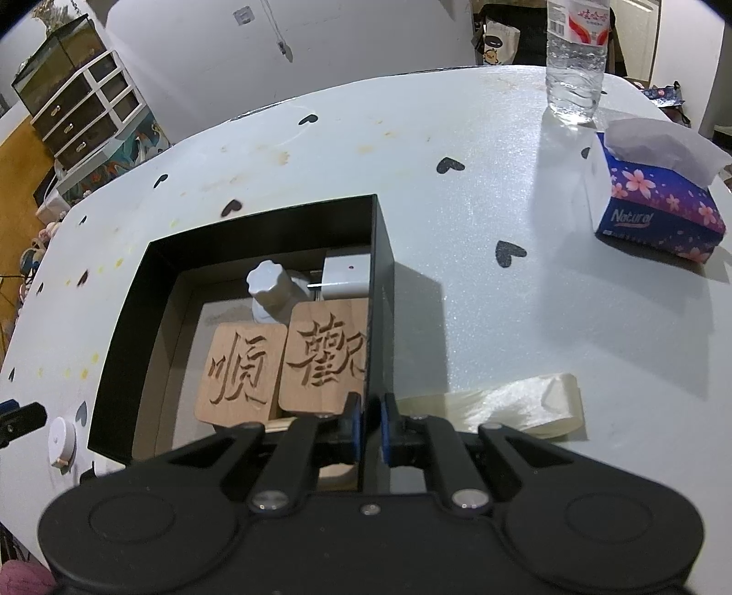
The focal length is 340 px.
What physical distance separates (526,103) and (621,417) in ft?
1.20

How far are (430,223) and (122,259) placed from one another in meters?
0.39

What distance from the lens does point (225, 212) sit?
33.8cm

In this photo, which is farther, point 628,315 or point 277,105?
point 277,105

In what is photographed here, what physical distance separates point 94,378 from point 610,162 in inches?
20.63

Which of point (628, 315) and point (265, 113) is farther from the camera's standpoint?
point (265, 113)

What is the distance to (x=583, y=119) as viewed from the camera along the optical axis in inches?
11.48

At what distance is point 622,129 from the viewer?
6.67 inches

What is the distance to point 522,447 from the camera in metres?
0.07

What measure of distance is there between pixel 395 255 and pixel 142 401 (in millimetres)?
231

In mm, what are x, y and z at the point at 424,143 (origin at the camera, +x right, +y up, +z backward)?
(53, 181, -319)

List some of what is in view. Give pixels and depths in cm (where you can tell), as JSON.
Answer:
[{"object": "white knobbed bottle", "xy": [270, 286], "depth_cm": 22.1}, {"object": "blue tissue box", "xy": [659, 202]}, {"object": "black open box", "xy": [137, 293], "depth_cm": 22.2}, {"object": "cream ribbon", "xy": [513, 405], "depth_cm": 17.5}, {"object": "water bottle", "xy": [577, 60]}, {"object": "white charger-like block", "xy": [346, 275], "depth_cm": 22.2}]

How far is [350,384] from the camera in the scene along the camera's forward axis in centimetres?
19.2

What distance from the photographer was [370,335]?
153 millimetres

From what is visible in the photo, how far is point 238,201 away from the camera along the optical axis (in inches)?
13.41

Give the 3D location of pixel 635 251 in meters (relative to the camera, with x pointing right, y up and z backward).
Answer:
(0.213, 0.054, -0.213)

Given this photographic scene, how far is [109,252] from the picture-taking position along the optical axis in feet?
1.25

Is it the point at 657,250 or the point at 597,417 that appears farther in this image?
the point at 657,250
